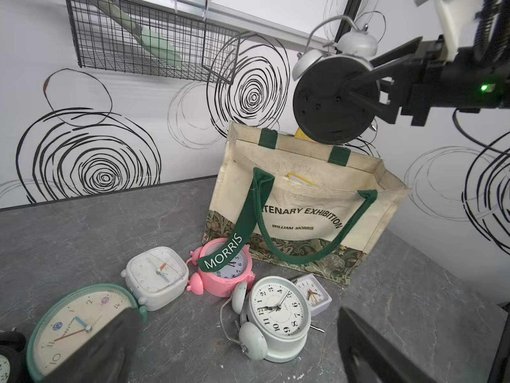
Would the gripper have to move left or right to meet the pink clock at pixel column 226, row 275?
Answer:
left
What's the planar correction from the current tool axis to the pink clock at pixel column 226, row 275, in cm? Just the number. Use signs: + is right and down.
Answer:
[-2.2, 22.3]
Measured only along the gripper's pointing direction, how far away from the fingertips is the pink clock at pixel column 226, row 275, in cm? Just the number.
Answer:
23.2
